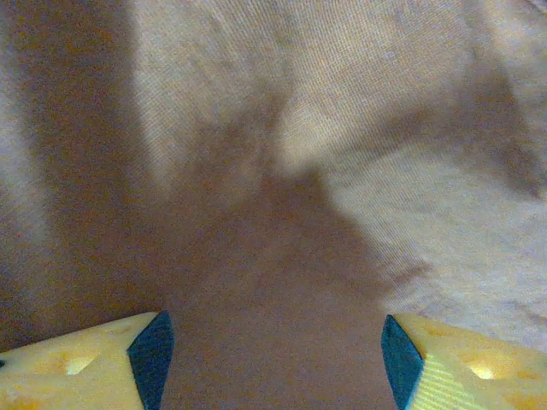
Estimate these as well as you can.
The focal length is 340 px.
(1) Estimate the camera's range to the spot at pixel 310,84. (in cm)
Solution: 10.2 cm
(2) Depth of the spot at pixel 309,84 from the viewer (cm)?
Solution: 10.2 cm
(3) In this picture, how far from the camera is the spot at pixel 1,186 (cm)?
Solution: 7.3 cm
(4) Tell me which of the spot at pixel 5,258 and the spot at pixel 273,80 sits nearer to the lens.
Solution: the spot at pixel 5,258
(5) distance from camera to the spot at pixel 243,331 (cm)?
Solution: 11.5 cm
(6) I'd like the distance from the camera to the spot at pixel 311,136. (in cm)
Solution: 10.7 cm
